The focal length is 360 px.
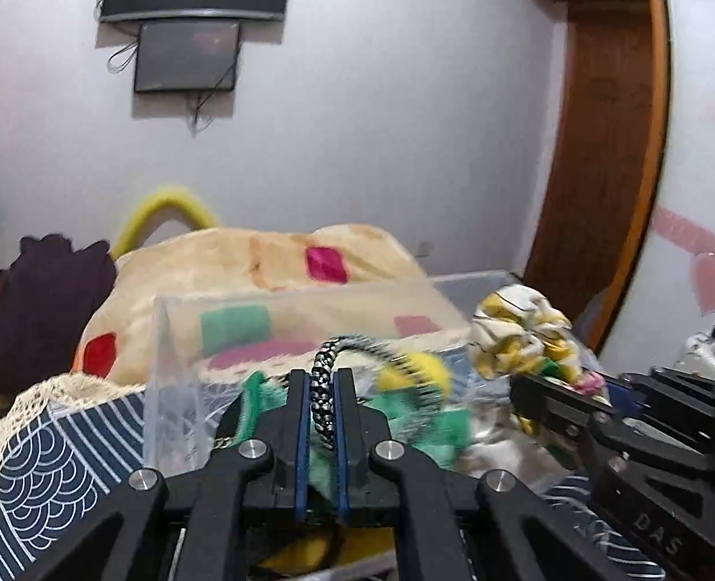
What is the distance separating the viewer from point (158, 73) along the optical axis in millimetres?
963

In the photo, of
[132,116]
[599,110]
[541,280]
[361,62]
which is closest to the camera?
[132,116]

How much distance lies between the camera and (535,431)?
0.441ft

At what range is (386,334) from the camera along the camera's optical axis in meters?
0.254

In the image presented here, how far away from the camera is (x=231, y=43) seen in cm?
102.4

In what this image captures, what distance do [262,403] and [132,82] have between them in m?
1.438

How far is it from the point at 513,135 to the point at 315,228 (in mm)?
1297

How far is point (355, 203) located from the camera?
1.641 m

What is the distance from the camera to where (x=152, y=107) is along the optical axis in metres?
1.071

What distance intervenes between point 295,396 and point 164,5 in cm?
146.0

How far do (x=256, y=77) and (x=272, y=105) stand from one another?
139mm

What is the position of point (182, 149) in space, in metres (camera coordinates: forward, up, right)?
(1.204, 0.562, -0.679)

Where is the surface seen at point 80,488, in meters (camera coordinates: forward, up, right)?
(0.136, -0.117, -0.158)

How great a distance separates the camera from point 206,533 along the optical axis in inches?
1.92

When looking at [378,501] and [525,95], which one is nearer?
[378,501]

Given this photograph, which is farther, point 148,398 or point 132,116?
point 132,116

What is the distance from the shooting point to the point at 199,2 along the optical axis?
88.9 cm

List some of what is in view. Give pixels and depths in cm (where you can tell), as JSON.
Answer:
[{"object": "cream blanket", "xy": [265, 263], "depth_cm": 68.0}, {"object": "black-and-white braided hair band", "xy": [323, 409]}, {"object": "clear plastic bin", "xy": [166, 356]}, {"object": "wooden wardrobe", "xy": [608, 147], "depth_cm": 151.4}, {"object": "scrunchie", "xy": [521, 338], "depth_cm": 15.3}]
